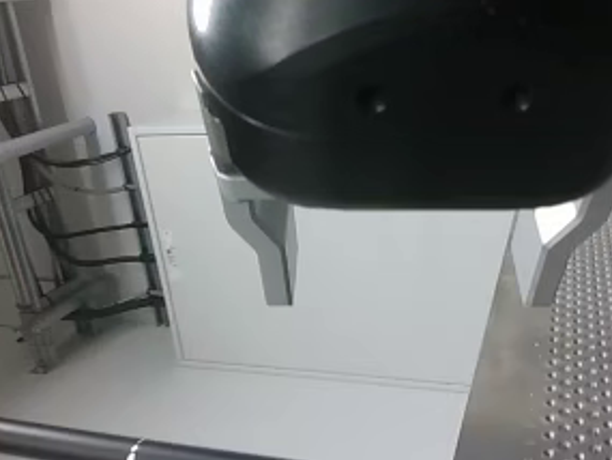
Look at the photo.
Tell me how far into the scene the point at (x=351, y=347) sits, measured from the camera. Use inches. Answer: 68 in
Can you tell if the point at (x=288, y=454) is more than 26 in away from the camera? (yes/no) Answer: yes
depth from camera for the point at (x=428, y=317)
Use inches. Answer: 63 in
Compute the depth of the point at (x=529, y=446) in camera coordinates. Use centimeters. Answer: 44 cm
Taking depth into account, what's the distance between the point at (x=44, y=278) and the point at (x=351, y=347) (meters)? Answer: 1.03 m
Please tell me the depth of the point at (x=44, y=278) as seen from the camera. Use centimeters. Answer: 212 cm
